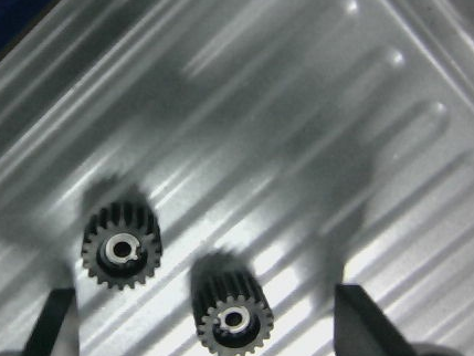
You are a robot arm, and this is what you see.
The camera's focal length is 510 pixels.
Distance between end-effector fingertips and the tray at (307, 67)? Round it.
~8 cm
